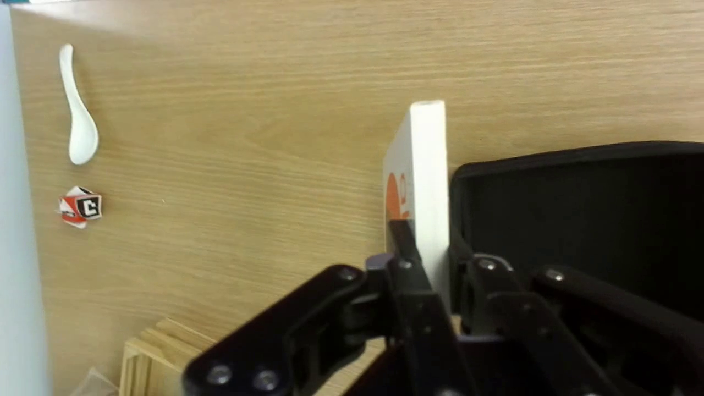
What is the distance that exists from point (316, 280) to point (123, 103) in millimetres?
445

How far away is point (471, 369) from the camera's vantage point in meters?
0.084

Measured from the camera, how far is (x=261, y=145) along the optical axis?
0.414 metres

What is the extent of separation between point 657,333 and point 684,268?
11.16 inches

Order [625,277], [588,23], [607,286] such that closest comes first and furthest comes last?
1. [607,286]
2. [588,23]
3. [625,277]

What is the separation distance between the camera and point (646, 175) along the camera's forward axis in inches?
12.15

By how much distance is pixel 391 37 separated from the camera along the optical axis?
1.159ft

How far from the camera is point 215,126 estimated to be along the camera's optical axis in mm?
428

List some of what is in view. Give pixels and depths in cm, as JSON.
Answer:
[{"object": "black box", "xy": [583, 220], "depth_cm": 32.8}, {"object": "white spoon", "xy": [82, 132], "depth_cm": 47.8}]

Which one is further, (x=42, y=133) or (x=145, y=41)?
(x=42, y=133)

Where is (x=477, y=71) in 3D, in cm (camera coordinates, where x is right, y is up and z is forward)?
(10.5, 10.7, 33.7)

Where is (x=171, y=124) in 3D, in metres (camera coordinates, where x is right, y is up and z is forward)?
(-0.198, 0.084, 0.445)

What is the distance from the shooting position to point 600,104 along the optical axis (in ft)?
1.027

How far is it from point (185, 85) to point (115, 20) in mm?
114

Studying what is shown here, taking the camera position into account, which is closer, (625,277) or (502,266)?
(502,266)

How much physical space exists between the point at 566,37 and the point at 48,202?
0.622 metres

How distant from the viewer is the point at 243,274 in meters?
0.452

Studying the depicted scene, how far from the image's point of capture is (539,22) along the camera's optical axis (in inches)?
12.42
